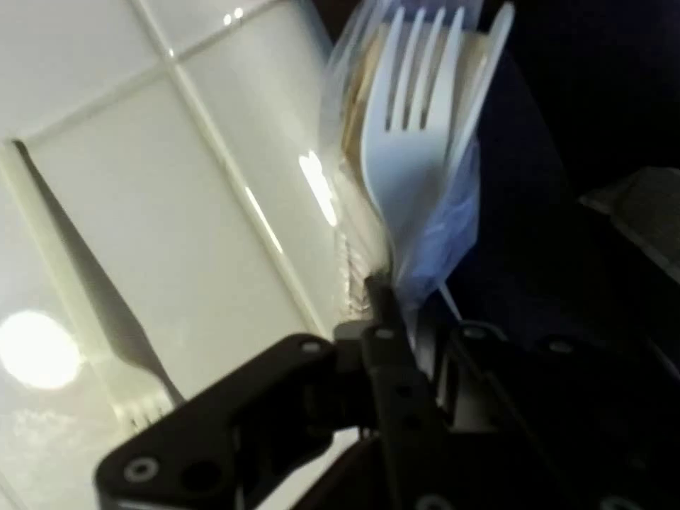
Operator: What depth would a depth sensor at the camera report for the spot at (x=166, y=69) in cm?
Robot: 18.5 cm
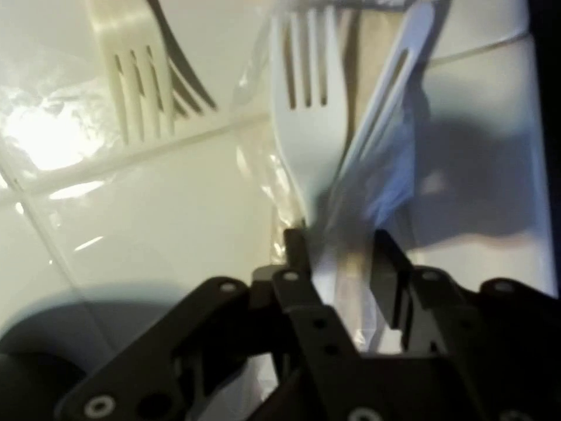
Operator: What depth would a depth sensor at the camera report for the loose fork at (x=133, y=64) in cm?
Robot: 16.4 cm
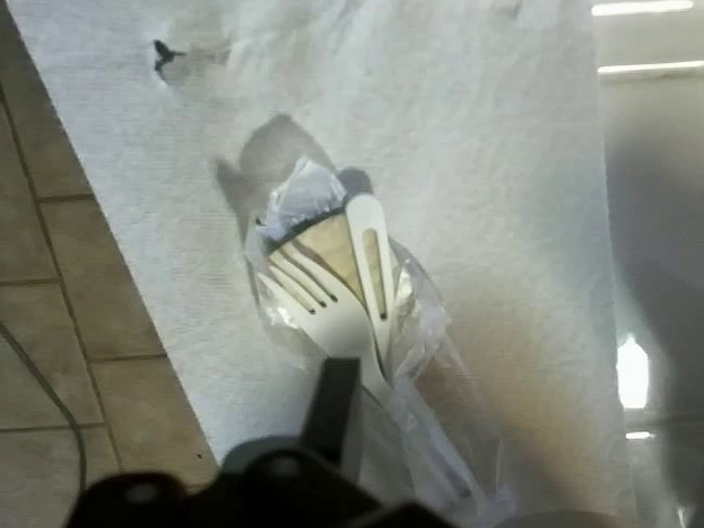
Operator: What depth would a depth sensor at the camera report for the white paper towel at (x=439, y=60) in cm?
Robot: 26.4 cm
